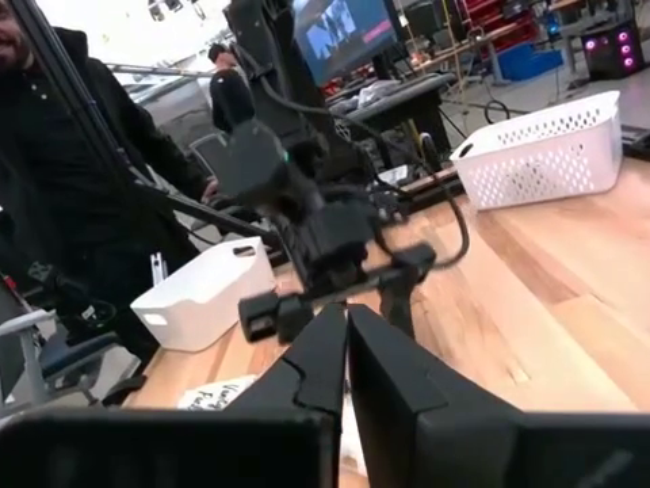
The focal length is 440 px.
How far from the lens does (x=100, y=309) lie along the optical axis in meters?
0.871

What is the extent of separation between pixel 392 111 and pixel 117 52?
401.2 centimetres

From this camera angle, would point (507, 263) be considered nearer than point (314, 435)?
No

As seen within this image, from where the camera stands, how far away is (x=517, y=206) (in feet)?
1.974

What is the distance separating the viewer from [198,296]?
712mm

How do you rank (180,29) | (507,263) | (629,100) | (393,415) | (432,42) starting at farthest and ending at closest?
(432,42) > (180,29) > (629,100) > (507,263) > (393,415)

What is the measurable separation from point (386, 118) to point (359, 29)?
0.234 metres

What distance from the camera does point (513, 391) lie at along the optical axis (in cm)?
32.1

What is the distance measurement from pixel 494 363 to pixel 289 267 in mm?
456

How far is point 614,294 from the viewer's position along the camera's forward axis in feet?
1.215

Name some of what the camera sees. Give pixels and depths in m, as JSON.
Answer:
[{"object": "person", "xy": [19, 149], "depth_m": 0.762}]

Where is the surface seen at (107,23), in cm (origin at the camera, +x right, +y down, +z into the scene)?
(-208.6, -211.0, 411.0)

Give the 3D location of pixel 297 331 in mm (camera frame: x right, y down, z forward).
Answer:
(-23, 71, 357)

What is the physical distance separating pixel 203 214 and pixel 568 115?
1.919 ft

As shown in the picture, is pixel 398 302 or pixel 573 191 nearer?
pixel 398 302

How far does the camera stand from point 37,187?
786 mm

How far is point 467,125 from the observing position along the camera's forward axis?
4213mm

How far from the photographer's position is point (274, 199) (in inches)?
14.15
